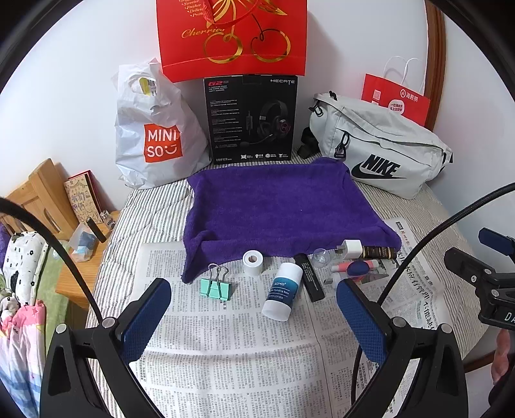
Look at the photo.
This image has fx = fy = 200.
I'm about to grab the blue label. How wide is it?
1.3 in
Of the striped sheet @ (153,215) and the newspaper, which lies nearer to the camera?
the newspaper
Which one is more in the foreground, the purple towel @ (277,209) or the blue label?
the blue label
